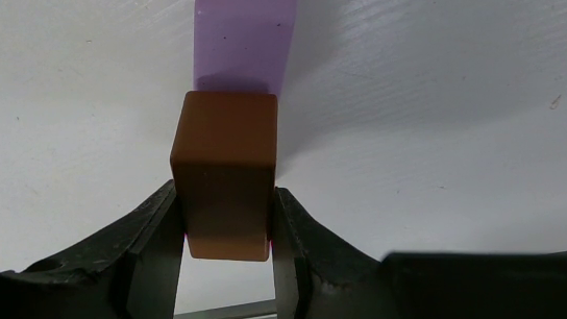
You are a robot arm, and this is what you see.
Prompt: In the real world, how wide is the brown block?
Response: 1.1 inches

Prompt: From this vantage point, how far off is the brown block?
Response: 4.5 inches

